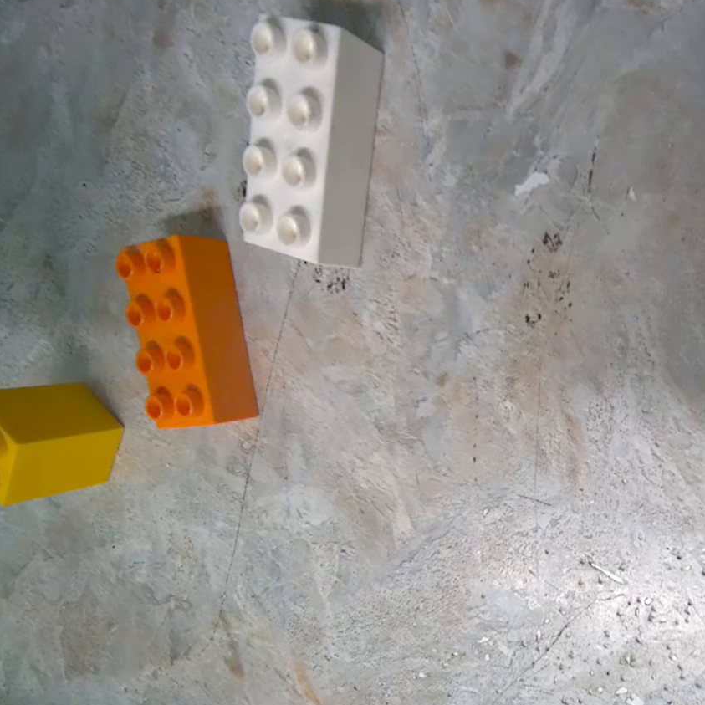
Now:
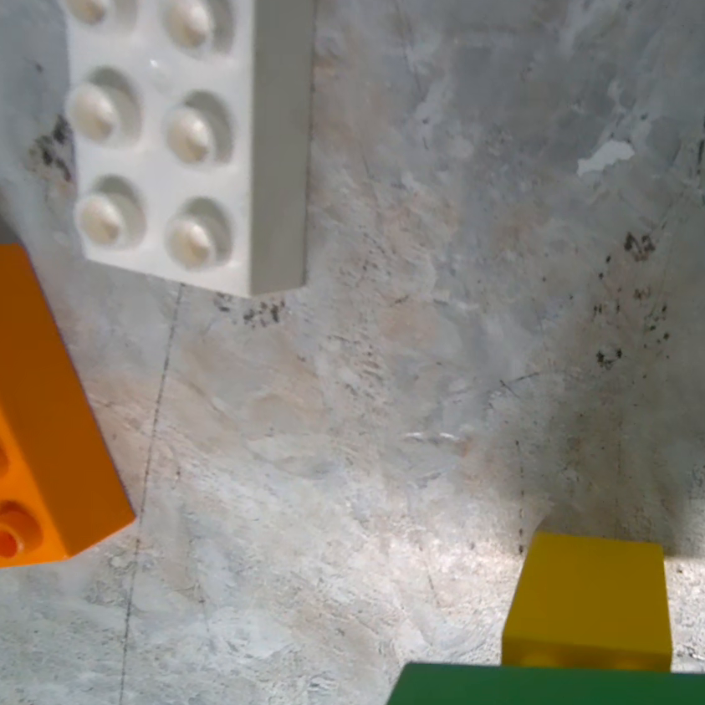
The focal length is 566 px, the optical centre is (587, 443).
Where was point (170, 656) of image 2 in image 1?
[265, 516]
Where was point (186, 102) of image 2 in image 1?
[295, 153]
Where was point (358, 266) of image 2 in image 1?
[388, 254]
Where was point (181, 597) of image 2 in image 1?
[275, 473]
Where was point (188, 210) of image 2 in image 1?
[290, 211]
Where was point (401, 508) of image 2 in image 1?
[402, 421]
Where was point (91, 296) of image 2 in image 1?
[254, 272]
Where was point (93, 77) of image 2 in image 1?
[256, 143]
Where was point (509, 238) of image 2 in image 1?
[473, 237]
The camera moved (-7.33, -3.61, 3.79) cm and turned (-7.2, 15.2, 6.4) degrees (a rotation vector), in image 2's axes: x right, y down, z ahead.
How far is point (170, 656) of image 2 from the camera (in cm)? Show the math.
Same point in image 1: (265, 516)
Lens distortion: small, but non-square pixels can throw off triangulation
Depth ≈ 15.0 cm
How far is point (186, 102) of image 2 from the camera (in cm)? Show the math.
Same point in image 1: (295, 153)
Lens distortion: small, but non-square pixels can throw off triangulation
Depth ≈ 9.6 cm
